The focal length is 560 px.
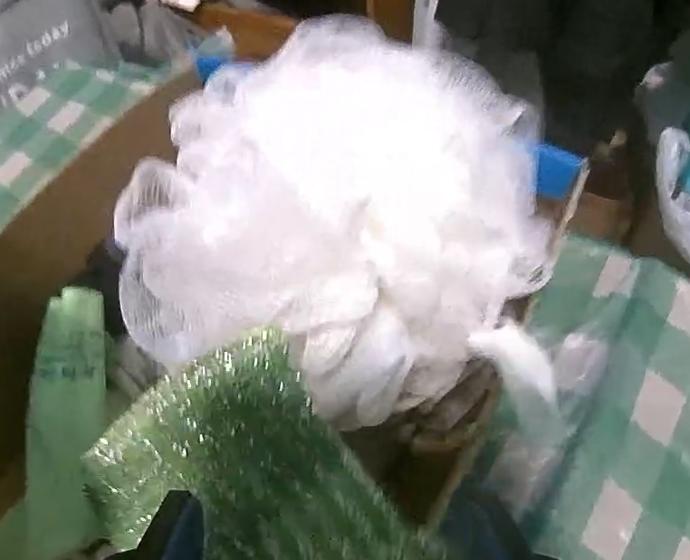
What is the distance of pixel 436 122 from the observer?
15.1 centimetres

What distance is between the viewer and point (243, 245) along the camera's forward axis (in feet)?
0.453

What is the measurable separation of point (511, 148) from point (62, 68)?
518 mm

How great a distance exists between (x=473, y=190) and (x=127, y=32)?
82.9 centimetres

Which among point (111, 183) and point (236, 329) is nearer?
point (236, 329)

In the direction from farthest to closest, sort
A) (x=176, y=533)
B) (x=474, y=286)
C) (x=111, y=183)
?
(x=111, y=183) → (x=474, y=286) → (x=176, y=533)

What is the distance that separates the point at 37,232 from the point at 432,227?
0.201m

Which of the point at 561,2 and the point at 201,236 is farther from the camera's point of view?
the point at 561,2

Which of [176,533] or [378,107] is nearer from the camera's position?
[176,533]

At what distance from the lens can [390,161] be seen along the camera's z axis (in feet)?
0.481

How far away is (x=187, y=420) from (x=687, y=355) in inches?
10.63

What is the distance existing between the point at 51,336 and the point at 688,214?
0.486m

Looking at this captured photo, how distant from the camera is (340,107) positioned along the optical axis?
0.148 meters

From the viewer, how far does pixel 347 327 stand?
0.143m

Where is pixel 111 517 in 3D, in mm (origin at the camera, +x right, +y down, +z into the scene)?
(-63, 62, 130)

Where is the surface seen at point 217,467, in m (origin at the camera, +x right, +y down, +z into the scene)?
(-0.032, 0.046, 0.131)

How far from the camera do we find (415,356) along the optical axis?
6.04 inches

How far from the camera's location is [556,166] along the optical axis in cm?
22.5

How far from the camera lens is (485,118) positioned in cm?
16.0

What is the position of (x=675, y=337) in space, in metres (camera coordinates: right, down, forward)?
(0.186, 0.026, 0.275)

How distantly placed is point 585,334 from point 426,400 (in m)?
0.150

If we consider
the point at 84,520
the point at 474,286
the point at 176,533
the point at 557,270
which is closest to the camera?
the point at 176,533

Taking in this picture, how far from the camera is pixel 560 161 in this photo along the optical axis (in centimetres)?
22.2
